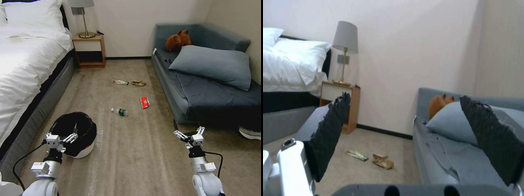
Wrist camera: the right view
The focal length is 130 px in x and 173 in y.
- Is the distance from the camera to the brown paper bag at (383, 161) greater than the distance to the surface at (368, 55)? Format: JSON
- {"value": false}
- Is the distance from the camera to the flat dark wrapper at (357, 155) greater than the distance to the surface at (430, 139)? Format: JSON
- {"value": true}
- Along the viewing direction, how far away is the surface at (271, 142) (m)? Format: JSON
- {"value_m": 1.092}
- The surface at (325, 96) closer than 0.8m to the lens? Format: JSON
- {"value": false}
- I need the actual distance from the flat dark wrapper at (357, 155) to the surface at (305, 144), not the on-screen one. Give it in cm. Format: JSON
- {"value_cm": 120.3}
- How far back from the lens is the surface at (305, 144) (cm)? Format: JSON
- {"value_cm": 6.7}
